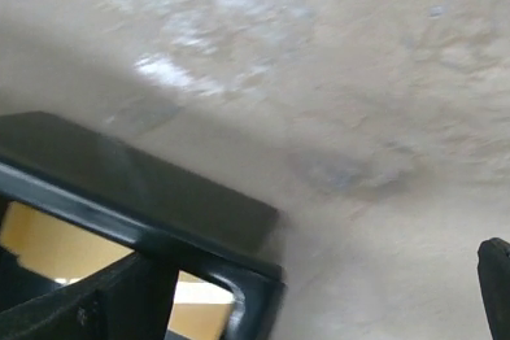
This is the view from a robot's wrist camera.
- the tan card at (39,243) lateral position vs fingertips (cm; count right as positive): -12
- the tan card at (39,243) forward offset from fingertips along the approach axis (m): 0.03
